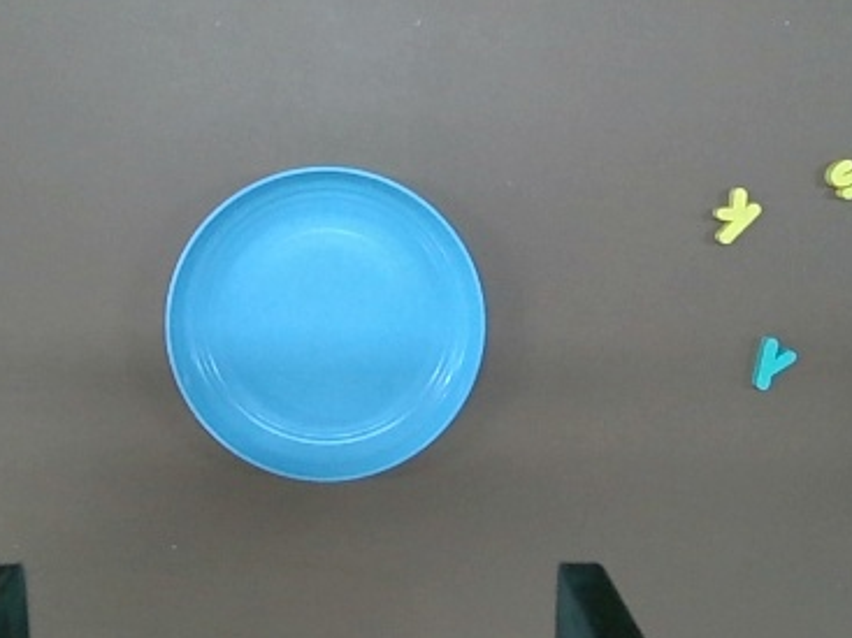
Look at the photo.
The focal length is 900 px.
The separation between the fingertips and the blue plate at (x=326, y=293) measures 40.9 cm.
